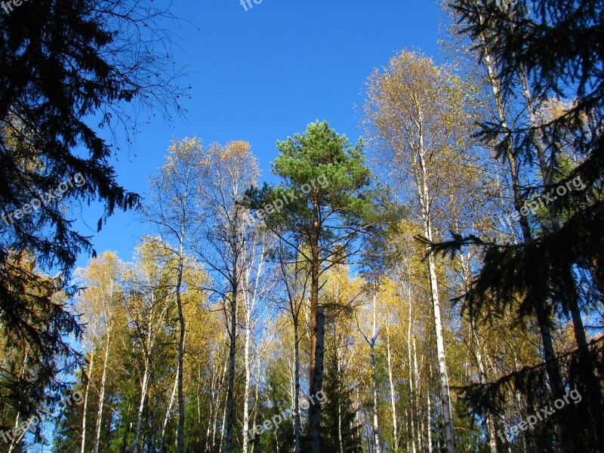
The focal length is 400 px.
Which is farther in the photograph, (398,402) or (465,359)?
(398,402)

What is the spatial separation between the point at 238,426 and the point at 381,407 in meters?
10.1

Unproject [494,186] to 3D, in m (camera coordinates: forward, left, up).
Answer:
(9.60, -4.59, 0.95)

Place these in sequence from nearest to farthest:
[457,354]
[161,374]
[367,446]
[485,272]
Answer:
[485,272] → [161,374] → [457,354] → [367,446]

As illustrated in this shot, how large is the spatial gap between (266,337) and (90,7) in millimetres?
15280

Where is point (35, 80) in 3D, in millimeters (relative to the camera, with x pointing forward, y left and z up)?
(3967, 2637, 1443)

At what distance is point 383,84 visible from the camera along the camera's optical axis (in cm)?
1207

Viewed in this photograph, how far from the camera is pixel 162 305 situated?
49.5 ft

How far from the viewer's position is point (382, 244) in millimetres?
11625

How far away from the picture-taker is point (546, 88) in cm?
430

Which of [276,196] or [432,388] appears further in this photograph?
[432,388]

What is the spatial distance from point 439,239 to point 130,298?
10.1 meters

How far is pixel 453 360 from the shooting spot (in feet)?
69.4

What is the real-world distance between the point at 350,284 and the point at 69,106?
17356 mm

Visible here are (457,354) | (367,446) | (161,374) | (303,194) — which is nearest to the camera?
(303,194)

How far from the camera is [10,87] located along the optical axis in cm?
383

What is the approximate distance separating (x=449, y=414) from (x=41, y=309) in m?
7.29

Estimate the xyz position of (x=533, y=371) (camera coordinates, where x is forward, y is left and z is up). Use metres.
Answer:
(4.07, -2.35, -1.47)

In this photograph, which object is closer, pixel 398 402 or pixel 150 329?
pixel 150 329

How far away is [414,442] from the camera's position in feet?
58.3

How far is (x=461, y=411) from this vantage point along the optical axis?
14.8 ft

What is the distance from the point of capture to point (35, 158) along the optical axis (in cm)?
454

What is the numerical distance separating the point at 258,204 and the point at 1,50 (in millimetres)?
8019
